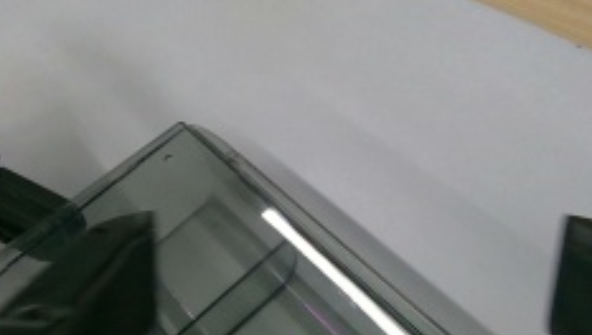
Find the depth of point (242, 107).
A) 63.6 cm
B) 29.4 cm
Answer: B
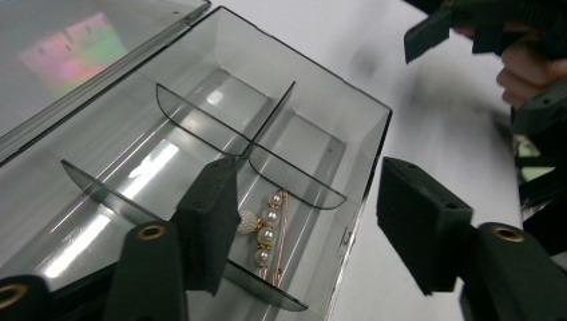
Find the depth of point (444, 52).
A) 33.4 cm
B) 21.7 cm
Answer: A
